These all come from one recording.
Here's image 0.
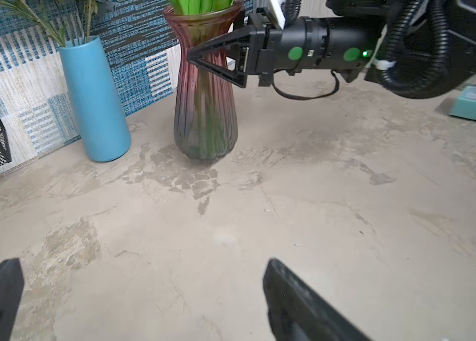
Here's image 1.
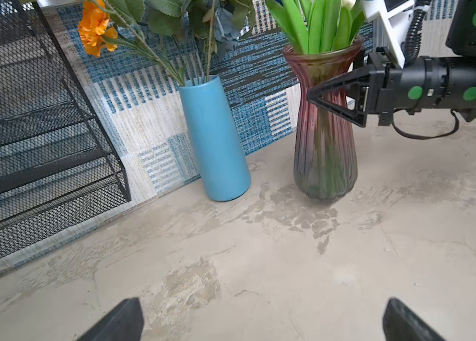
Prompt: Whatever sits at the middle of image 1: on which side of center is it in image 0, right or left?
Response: Left.

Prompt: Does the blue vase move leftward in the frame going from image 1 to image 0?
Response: Yes.

